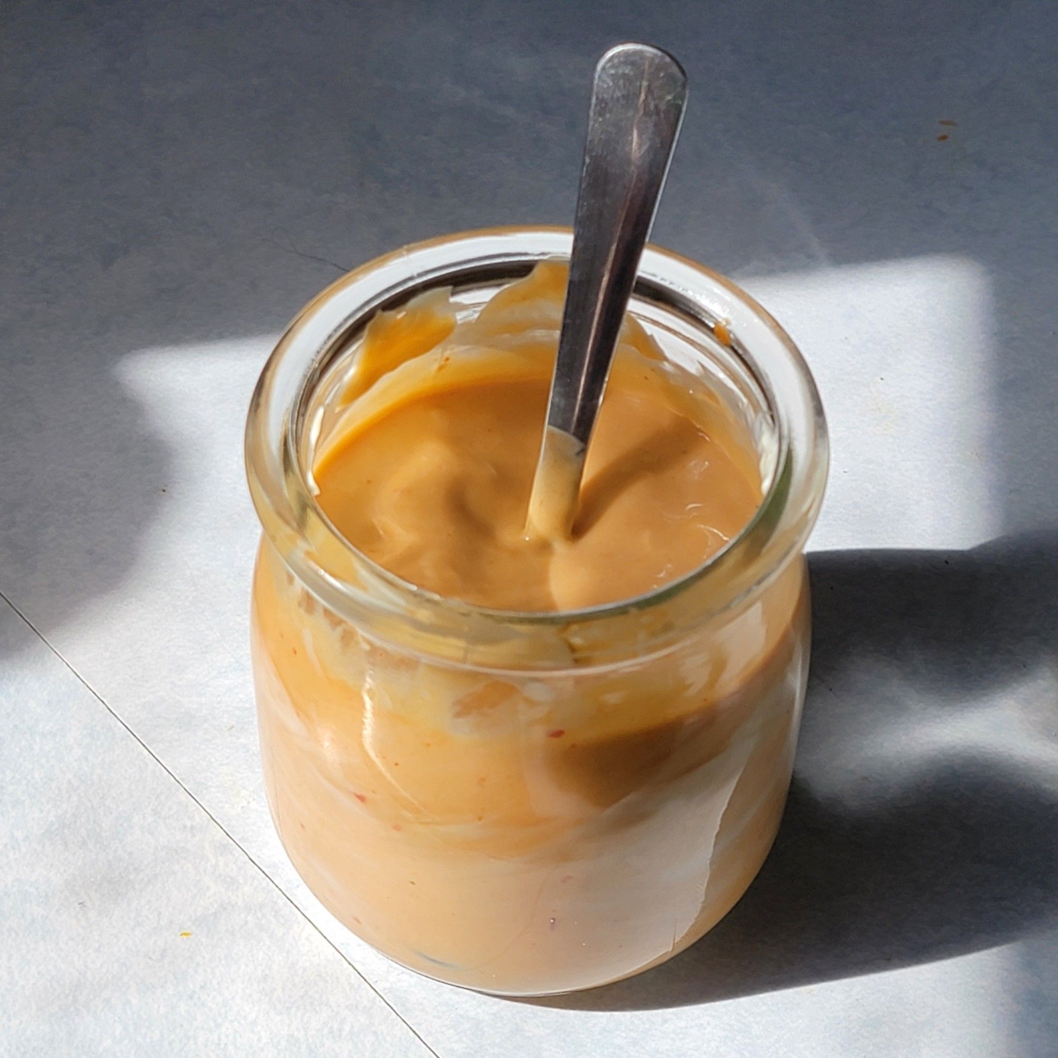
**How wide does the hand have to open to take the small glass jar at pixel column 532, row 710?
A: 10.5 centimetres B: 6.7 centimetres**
B

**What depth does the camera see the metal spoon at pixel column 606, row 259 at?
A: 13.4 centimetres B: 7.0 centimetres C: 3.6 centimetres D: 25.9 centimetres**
D

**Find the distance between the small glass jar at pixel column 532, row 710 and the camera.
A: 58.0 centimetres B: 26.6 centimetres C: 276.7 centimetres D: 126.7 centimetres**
B

